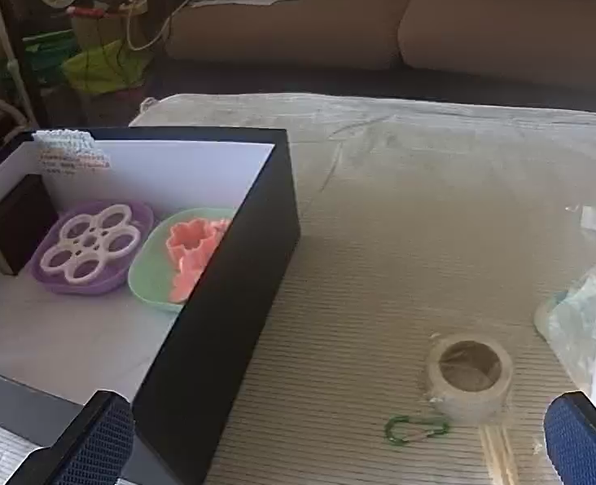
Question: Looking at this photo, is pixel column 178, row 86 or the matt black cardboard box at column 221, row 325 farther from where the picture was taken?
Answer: Pixel column 178, row 86.

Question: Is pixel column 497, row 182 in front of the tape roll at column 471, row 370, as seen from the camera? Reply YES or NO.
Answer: NO.

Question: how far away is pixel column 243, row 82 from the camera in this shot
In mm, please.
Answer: 1205 millimeters.

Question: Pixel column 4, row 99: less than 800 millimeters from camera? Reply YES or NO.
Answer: NO.

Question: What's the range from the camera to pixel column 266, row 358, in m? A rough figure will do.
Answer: 0.39 meters.

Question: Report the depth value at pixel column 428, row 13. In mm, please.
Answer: 1064 millimeters.

